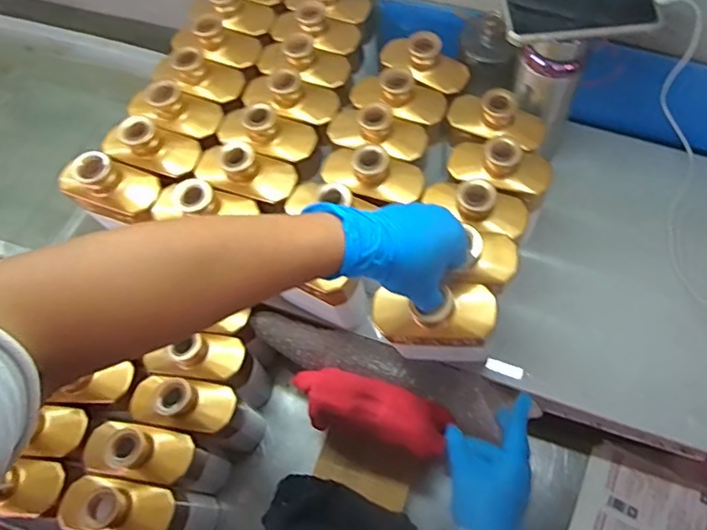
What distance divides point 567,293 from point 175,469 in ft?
1.626

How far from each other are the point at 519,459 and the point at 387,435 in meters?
0.167

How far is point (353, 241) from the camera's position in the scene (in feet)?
1.177

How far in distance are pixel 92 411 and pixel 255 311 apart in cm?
20.4

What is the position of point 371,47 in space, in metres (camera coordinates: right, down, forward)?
(0.028, -0.296, 0.712)

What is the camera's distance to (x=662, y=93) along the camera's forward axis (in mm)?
598

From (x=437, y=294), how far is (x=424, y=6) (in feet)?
1.406

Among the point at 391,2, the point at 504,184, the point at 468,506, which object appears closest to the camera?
the point at 468,506

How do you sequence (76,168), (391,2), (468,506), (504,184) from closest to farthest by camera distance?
(468,506) < (504,184) < (76,168) < (391,2)

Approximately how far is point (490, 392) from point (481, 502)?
6.63 inches

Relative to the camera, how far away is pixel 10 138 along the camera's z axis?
0.953 metres

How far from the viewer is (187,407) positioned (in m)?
0.615

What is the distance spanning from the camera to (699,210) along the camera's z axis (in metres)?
0.601

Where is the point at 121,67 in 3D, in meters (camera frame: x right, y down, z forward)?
(-0.392, -0.343, 0.975)

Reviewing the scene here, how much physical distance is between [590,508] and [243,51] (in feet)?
2.338

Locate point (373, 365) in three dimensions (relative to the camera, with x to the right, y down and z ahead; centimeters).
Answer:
(2.7, 11.6, 62.1)

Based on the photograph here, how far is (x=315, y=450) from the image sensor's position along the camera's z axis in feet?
2.356

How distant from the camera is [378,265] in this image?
374 mm

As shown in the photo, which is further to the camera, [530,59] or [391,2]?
[391,2]

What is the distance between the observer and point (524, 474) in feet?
1.524

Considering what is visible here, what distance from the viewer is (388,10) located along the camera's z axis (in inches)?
27.11

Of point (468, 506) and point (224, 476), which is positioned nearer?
point (468, 506)
